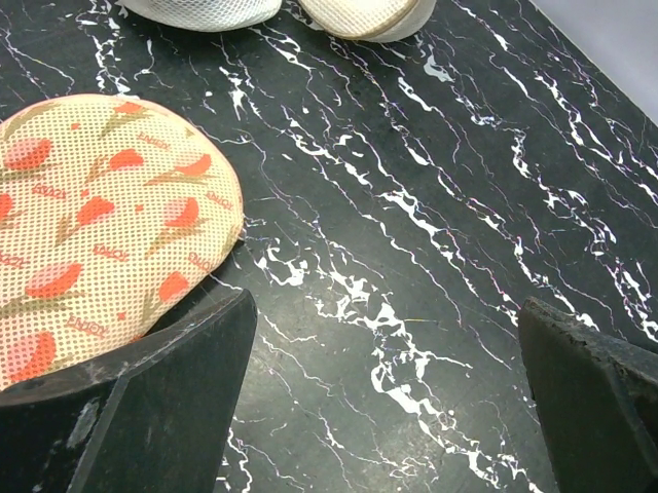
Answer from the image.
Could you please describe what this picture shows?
Two dark gripper fingers reach over a black, white-veined marble-patterned surface, with a rounded, cream-coloured item with orange-red tulip prints on the left and two pale textured objects partly visible at the top.

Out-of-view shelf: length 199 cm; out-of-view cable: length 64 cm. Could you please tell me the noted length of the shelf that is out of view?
199 cm

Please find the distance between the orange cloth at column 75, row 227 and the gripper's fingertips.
Around 242 mm, I'd say.

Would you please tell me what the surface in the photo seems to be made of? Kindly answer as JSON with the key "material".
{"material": "marble or a marble-patterned material"}

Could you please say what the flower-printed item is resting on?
The black marble-patterned surface

